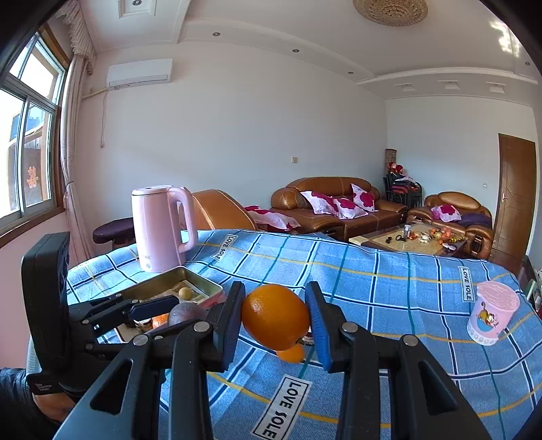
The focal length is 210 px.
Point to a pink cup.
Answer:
[493,312]

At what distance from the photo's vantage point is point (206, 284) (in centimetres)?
37.9

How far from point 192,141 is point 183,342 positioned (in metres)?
2.494

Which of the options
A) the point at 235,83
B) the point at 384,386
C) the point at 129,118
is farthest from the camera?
the point at 235,83

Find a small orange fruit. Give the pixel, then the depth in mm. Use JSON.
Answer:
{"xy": [291, 354], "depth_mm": 234}

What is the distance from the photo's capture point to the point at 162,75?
5.098 feet

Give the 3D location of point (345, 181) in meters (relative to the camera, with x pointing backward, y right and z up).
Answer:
(-3.069, 1.130, 0.809)

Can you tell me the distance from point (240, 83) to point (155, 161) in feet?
4.794

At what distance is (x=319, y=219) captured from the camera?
84.32 inches

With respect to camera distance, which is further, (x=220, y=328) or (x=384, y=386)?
(x=384, y=386)

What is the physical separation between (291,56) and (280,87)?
2.250ft

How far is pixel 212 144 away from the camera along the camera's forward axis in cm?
224.2

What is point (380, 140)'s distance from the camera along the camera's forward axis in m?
3.669

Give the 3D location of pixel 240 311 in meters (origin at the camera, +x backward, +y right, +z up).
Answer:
(-0.102, -0.017, -0.041)

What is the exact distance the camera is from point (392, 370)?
0.058 m

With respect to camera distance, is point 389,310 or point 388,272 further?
point 388,272

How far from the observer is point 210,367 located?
0.064 meters

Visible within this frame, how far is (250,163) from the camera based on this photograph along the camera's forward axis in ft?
8.310

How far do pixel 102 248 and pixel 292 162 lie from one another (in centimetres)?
265.8
